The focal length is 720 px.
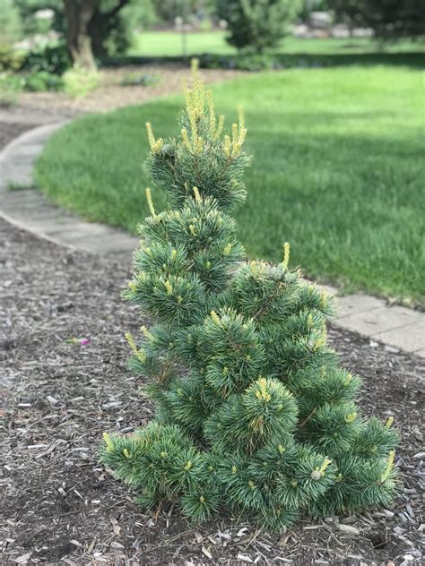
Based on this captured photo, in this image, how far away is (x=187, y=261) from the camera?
2.09m

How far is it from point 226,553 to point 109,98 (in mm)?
12103

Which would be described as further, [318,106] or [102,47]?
[102,47]

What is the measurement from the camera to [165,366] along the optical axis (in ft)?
7.20

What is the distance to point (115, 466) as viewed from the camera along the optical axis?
2.16 m

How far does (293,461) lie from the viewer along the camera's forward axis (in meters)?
1.99

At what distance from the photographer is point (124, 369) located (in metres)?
3.17

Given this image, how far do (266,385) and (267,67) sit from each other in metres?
16.0

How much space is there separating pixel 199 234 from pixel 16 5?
33.5 m

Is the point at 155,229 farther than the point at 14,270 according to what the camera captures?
No

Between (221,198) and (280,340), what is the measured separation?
486mm

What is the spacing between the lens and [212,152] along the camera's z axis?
7.06ft

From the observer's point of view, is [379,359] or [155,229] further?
[379,359]

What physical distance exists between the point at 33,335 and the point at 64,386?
672 millimetres

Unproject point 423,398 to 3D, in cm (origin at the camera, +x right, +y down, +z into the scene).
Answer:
(86, 47, 293)

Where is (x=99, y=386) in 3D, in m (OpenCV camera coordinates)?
(-0.47, 0.44, 3.02)

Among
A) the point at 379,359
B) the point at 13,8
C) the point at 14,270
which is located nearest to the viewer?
the point at 379,359

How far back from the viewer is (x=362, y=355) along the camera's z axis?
3.36 metres

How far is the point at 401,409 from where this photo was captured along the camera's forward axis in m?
2.82

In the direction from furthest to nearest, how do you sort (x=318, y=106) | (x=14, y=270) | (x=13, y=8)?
(x=13, y=8) > (x=318, y=106) > (x=14, y=270)

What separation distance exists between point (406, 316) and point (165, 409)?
2.01 metres

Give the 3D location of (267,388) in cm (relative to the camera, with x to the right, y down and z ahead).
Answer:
(15, 28, 191)

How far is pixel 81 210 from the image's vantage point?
5.96 m
